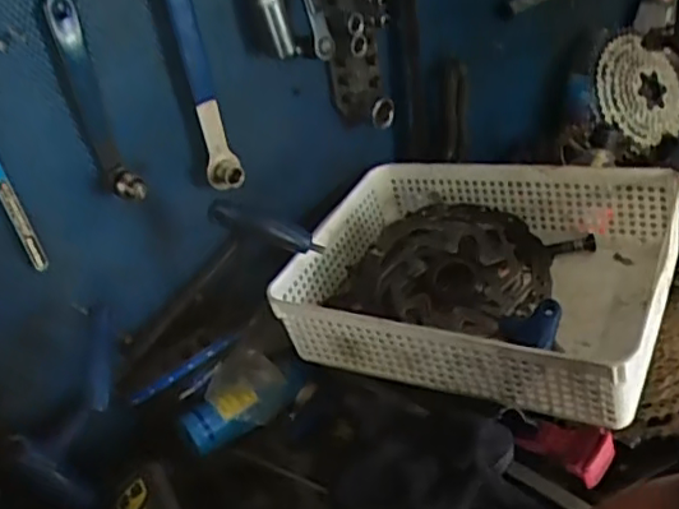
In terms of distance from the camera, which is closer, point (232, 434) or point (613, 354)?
point (613, 354)

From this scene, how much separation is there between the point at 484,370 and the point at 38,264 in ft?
1.168

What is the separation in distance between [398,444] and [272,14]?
374mm

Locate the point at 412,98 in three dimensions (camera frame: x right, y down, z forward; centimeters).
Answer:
(8.6, -18.1, 83.6)

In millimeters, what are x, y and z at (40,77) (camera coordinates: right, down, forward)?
(-213, -126, 515)

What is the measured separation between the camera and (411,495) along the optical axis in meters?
0.540

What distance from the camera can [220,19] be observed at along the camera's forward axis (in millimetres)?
602

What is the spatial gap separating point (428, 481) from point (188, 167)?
0.323 m

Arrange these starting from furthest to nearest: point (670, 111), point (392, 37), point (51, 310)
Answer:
point (670, 111)
point (392, 37)
point (51, 310)

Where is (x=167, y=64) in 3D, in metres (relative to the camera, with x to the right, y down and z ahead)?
(-0.138, -0.153, 0.580)

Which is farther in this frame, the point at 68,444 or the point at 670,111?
the point at 670,111

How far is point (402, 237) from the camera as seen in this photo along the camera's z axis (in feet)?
2.372

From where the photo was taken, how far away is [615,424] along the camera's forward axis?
543 millimetres

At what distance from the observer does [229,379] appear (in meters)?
0.695

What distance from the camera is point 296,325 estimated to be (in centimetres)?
66.3

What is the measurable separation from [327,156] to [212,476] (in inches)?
13.41

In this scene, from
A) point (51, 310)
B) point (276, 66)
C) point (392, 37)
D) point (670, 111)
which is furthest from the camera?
point (670, 111)

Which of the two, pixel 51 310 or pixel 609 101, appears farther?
pixel 609 101

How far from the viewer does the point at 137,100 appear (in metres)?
0.570

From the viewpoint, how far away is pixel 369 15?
2.281 ft

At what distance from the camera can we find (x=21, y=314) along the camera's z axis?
0.575 metres

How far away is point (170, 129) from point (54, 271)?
0.482 feet

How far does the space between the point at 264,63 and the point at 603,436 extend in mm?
427
